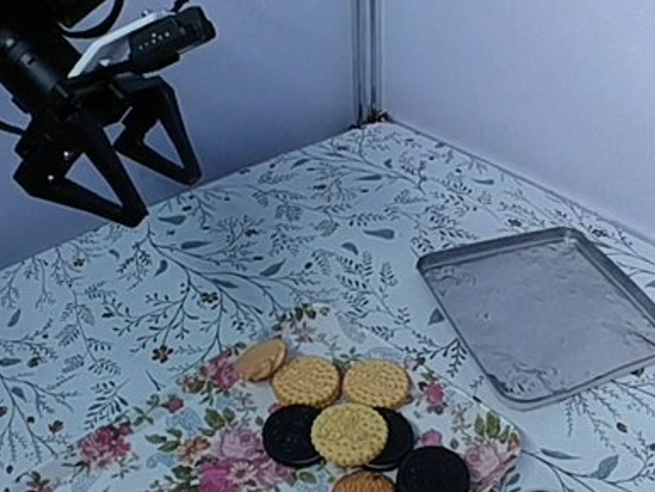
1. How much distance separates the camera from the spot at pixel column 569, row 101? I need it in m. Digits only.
0.602
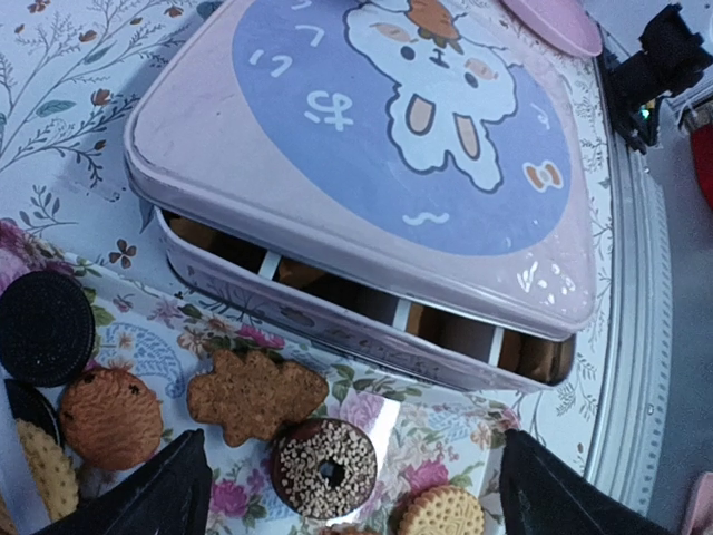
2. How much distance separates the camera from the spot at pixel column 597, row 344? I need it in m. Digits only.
0.241
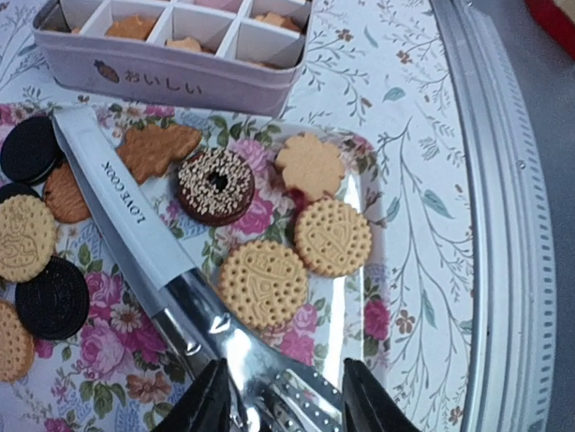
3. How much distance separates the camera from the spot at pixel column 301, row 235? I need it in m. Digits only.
0.179
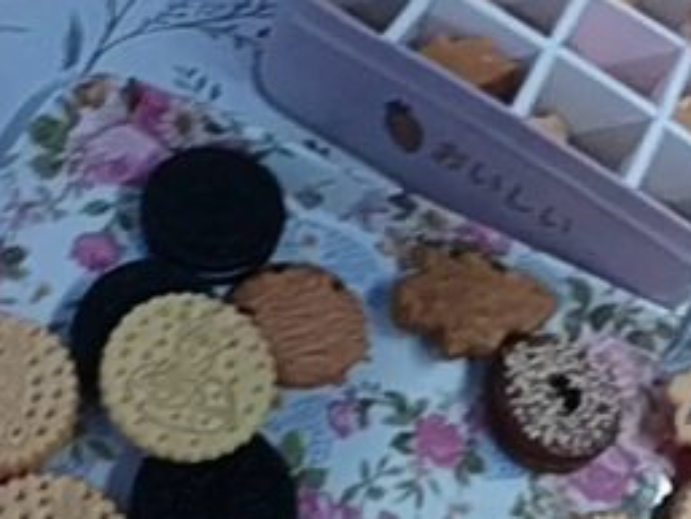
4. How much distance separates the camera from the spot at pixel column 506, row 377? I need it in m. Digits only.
0.274
